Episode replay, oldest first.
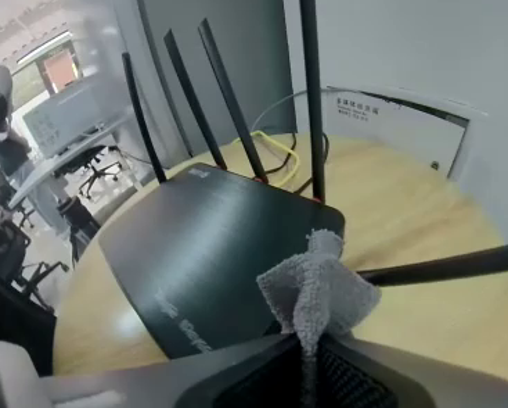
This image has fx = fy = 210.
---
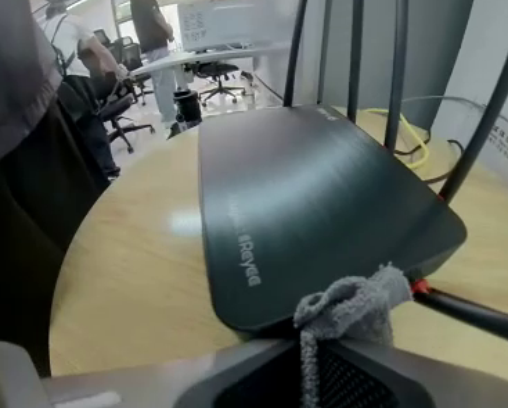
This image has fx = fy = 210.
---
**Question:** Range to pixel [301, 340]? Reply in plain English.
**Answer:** The range from the camera to pixel [301, 340] is 8.8cm.

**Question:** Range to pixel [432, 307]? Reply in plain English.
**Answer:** Pixel [432, 307] lies at roughly 8.0cm from the camera.

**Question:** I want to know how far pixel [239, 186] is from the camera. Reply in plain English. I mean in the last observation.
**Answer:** In camera coordinates, pixel [239, 186] has a depth of 15.0cm.

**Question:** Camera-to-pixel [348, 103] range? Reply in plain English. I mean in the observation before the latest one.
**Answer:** The distance between the lens and pixel [348, 103] is 37.8cm.

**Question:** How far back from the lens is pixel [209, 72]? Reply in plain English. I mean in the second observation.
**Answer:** The distance between the camera and pixel [209, 72] comes out to 285.8cm.

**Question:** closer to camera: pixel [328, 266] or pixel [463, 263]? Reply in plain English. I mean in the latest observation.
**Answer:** Depth-wise, of pixel [328, 266] and pixel [463, 263], the nearer is pixel [328, 266].

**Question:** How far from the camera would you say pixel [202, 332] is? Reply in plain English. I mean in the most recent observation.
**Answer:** In camera coordinates, pixel [202, 332] has a depth of 11.5cm.

